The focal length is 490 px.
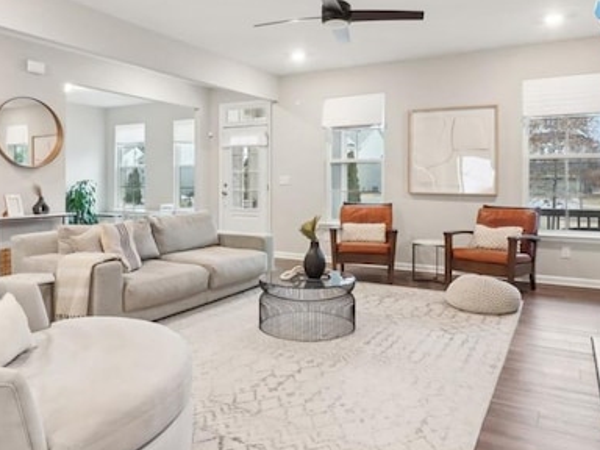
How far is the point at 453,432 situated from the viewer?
2.32 meters

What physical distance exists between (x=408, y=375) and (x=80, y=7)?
4.11 metres

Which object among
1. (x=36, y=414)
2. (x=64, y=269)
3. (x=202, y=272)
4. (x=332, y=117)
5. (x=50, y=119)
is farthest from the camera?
(x=332, y=117)

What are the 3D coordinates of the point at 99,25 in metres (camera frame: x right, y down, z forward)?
(-1.89, -1.87, 4.48)

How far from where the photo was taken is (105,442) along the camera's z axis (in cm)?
149

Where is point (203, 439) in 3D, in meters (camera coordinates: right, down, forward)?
(-0.43, 0.96, 2.25)

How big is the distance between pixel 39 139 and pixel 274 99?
10.9 ft

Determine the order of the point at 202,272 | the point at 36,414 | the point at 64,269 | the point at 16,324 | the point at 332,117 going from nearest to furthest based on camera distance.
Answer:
the point at 36,414
the point at 16,324
the point at 64,269
the point at 202,272
the point at 332,117

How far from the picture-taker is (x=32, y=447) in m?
1.37

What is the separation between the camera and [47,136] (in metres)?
5.13

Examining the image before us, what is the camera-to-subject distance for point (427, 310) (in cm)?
437

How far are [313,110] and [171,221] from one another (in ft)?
10.1

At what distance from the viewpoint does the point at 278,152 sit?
7307 mm

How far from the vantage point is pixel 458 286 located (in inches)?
173

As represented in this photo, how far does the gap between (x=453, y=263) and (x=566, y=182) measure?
1.71 metres

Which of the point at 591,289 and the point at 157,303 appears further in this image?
the point at 591,289

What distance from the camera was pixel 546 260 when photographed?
5.66m

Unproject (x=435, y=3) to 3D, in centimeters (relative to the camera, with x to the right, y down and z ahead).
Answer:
(121, -199, 433)

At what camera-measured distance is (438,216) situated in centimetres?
621

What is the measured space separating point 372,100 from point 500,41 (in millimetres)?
1728

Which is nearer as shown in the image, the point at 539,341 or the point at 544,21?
the point at 539,341

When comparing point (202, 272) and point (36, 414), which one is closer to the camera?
point (36, 414)

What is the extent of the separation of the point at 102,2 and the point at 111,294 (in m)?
2.64
